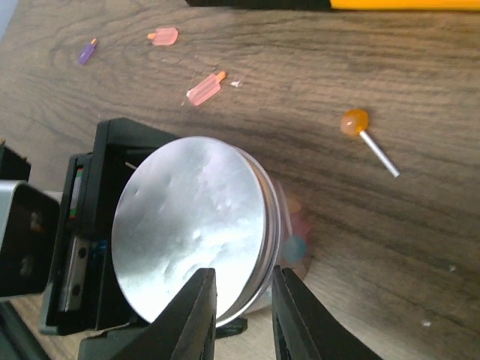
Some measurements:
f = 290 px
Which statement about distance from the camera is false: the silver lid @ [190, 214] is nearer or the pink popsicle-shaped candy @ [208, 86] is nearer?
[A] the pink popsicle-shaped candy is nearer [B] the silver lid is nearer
A
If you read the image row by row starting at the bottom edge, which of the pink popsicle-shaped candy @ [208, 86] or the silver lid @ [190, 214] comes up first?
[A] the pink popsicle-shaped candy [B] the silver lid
B
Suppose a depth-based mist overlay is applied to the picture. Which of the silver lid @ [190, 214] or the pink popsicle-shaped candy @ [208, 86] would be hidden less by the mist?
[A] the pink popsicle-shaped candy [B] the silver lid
B
